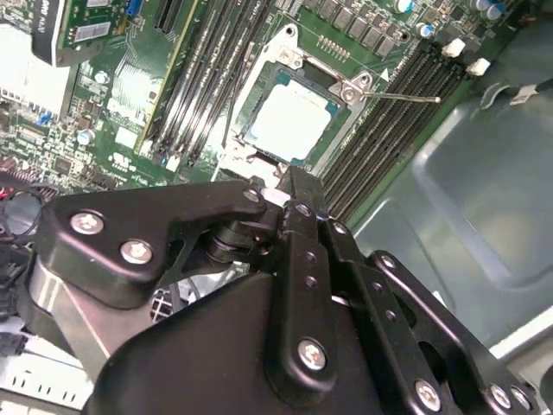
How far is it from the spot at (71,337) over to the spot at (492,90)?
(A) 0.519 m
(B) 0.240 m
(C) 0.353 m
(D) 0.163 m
(B) 0.240 m

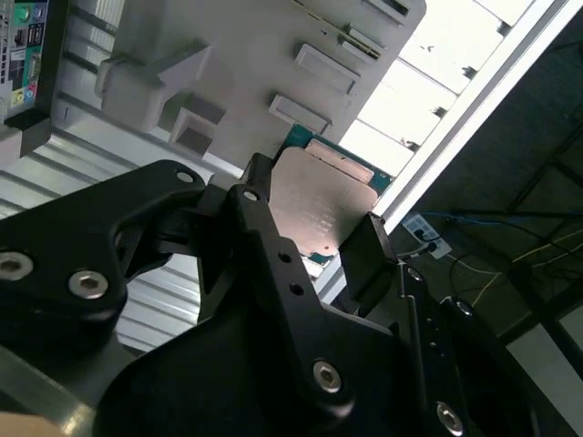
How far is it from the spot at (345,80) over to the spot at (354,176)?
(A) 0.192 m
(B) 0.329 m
(A) 0.192 m

